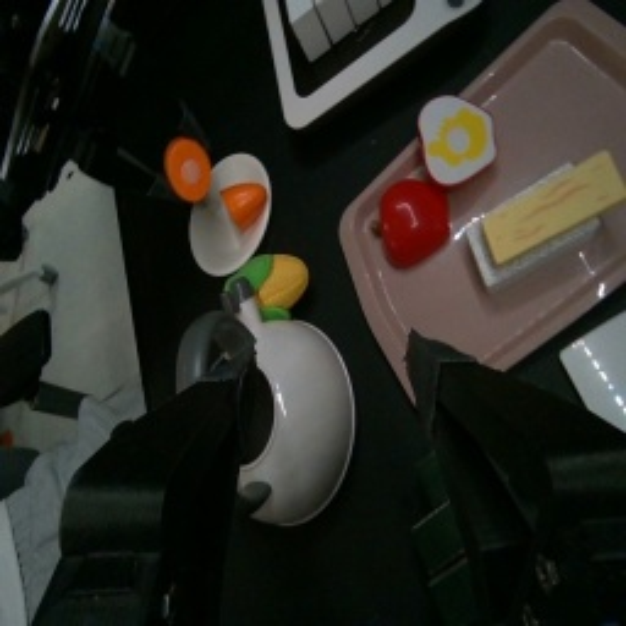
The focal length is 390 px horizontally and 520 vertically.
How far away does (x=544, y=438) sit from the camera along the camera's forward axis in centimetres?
7.6

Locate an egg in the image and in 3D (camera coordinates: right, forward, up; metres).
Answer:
[453, 135], at (0.100, 0.277, 0.096)

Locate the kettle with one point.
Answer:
[294, 416]

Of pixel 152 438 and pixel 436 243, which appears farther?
pixel 436 243

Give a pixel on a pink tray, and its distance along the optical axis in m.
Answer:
[551, 294], 0.250 m

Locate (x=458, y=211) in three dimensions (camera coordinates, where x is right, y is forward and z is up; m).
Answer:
(0.108, 0.290, 0.057)

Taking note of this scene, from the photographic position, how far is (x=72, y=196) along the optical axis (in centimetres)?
185.9

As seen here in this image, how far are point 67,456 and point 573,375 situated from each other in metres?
0.684

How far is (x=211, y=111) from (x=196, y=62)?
70 millimetres

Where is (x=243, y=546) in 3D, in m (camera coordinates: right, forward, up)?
(-0.059, 0.315, -0.145)

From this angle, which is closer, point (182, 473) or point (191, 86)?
point (182, 473)

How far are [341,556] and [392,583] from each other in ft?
0.127

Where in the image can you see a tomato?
(414, 221)

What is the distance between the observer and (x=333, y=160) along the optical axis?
1.155 feet

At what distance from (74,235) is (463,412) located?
6.766 ft

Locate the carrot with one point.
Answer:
[240, 201]

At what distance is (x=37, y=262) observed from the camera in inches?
73.90

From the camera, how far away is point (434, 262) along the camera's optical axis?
0.955ft

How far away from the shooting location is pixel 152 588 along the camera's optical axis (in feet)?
0.218

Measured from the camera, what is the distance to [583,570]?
2.58 inches

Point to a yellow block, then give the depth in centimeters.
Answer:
(551, 209), 23.0 centimeters

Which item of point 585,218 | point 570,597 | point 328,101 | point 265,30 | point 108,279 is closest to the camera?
point 570,597

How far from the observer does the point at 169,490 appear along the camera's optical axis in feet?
0.238
